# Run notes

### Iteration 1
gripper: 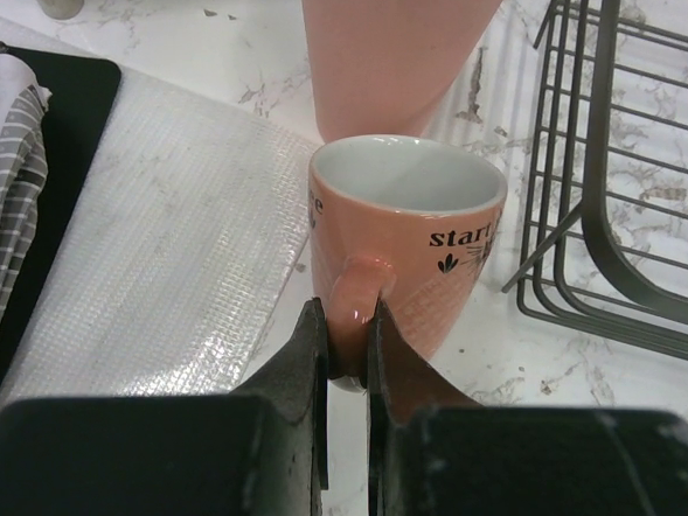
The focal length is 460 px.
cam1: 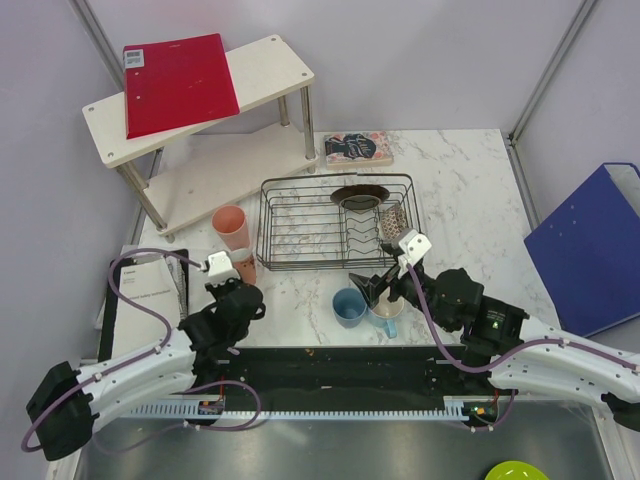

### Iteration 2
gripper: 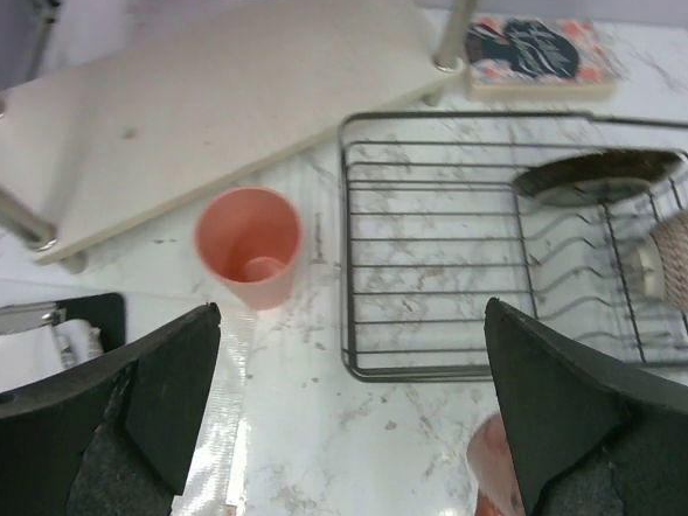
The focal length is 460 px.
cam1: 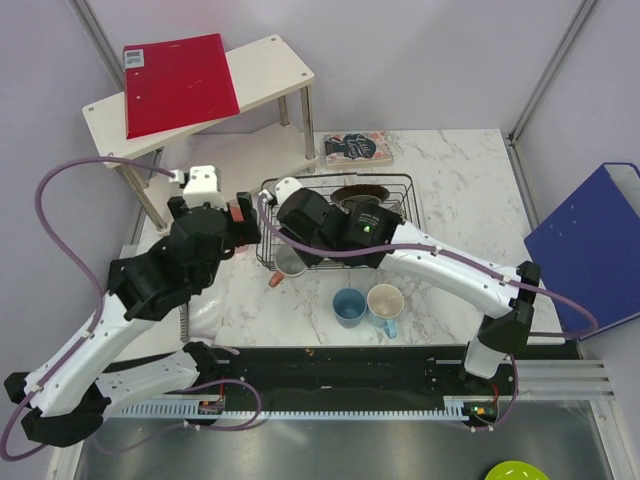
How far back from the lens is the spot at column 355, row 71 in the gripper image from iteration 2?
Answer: about 51.6 centimeters
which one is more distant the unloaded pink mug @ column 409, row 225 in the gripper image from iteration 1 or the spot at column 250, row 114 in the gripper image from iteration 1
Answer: the spot at column 250, row 114 in the gripper image from iteration 1
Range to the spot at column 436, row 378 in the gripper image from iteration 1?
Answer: about 8.6 centimeters
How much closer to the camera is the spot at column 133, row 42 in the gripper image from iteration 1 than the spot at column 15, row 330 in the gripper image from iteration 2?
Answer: 17.4 centimeters
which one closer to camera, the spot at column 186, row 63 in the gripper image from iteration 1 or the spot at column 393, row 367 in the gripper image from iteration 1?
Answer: the spot at column 393, row 367 in the gripper image from iteration 1
